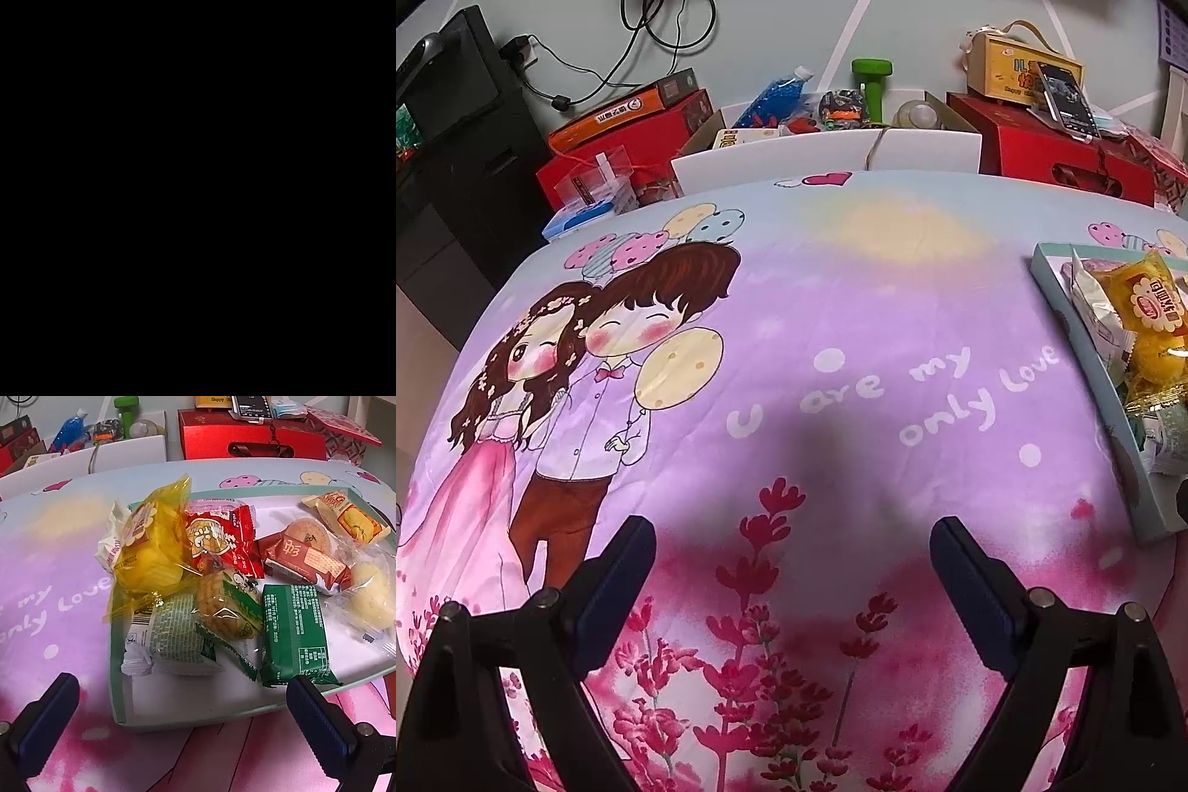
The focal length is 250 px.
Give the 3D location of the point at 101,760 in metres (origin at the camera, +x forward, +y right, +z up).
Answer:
(0.128, -0.062, -0.109)

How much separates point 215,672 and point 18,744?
12.7 centimetres

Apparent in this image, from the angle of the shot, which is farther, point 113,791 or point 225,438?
point 225,438

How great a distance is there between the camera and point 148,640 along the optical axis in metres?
0.155

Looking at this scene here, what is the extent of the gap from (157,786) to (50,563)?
0.246m

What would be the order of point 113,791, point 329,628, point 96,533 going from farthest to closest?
point 96,533
point 329,628
point 113,791

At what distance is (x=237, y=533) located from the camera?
20.2 cm

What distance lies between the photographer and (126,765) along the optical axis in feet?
0.416

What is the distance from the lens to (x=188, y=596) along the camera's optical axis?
0.555ft

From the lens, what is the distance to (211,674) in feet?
0.537

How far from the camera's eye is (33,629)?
0.191 m

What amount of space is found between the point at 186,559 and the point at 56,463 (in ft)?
1.433

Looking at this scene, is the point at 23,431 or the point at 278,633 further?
the point at 23,431

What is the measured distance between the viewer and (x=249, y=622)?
15.6cm

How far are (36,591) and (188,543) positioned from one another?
6.61 inches

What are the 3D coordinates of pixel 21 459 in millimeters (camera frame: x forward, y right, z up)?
(491, -479, 383)

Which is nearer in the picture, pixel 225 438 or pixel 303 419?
pixel 225 438

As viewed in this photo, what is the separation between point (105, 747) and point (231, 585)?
0.452 feet

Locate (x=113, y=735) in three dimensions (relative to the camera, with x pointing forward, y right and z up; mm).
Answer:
(139, -55, -94)

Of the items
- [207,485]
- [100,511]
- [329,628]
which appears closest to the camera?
[329,628]

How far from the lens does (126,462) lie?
0.428 meters

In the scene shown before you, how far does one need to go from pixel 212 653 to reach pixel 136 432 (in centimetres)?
51.0

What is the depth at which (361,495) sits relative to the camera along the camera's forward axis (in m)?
0.303
